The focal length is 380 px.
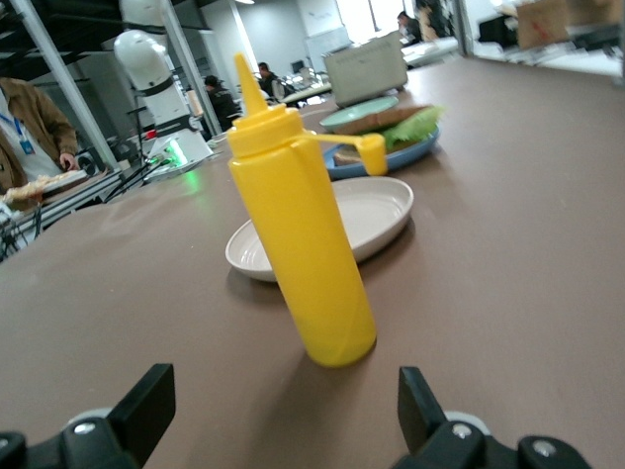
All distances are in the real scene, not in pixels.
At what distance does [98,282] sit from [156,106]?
766mm

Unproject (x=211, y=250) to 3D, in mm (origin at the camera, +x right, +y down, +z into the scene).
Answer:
(-127, 20, 479)

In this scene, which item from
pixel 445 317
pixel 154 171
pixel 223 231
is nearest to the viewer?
pixel 445 317

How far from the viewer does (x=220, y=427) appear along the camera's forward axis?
21.7 centimetres

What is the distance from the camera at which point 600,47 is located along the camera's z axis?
852 millimetres

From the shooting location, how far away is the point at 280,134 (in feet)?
0.575

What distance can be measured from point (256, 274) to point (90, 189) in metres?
1.507

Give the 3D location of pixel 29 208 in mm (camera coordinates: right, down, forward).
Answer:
(-1177, -109, 1581)

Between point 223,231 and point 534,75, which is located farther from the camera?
point 534,75

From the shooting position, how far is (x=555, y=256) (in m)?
0.257

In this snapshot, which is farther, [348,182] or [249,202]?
[348,182]

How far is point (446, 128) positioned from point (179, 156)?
81.9cm

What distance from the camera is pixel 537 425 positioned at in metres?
0.162

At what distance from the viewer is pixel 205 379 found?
0.259 metres

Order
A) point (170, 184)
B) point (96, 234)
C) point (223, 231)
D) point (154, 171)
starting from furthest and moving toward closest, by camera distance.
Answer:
point (154, 171) > point (170, 184) > point (96, 234) > point (223, 231)

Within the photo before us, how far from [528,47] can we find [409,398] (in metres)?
1.405

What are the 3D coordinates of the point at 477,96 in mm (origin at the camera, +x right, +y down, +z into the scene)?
(344, -289, 793)

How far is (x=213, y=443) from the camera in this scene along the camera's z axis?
20.8 centimetres

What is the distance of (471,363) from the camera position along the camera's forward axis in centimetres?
20.2

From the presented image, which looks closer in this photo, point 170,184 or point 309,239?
point 309,239

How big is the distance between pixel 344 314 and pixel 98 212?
96.9 cm

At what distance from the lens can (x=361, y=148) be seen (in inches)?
9.06

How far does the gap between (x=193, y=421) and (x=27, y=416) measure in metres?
0.158
